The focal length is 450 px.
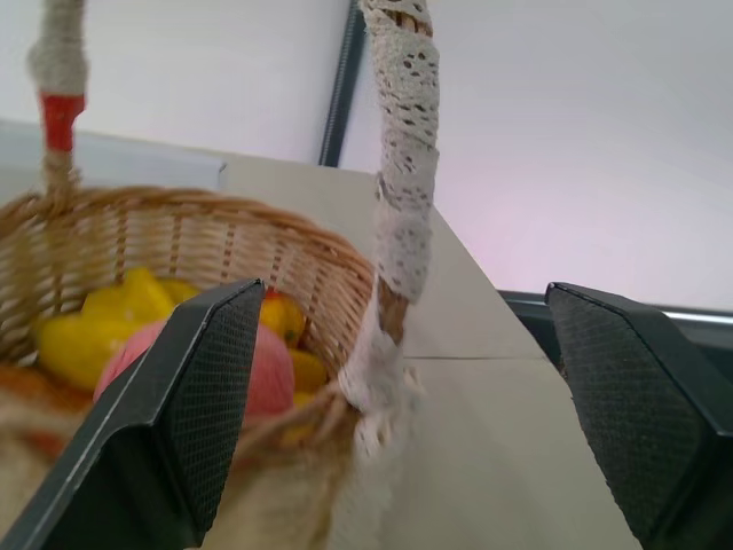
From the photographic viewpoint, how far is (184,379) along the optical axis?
0.06 m

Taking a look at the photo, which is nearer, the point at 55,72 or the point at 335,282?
the point at 55,72

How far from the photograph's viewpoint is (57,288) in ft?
0.85

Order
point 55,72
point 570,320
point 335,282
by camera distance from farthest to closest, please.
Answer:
point 335,282, point 55,72, point 570,320

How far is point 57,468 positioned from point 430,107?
0.10 meters

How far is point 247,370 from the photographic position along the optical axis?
0.10 metres

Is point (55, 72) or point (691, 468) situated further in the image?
point (55, 72)

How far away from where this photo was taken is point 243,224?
29.8 centimetres

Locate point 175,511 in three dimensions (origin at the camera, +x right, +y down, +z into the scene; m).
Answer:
(-0.027, 0.034, 0.064)

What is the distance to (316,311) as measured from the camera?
0.29m

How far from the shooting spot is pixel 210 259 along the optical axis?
0.30 m

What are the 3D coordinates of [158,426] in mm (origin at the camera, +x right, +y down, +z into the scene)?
(-25, 19, 57)

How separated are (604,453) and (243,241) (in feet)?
0.85

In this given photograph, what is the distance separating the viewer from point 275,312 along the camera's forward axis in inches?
11.02

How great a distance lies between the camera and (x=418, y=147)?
0.378ft

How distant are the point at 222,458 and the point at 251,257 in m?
0.24

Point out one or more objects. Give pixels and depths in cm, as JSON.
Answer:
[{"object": "handle", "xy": [396, 195], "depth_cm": 11.7}]

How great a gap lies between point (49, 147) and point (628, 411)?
26.7cm
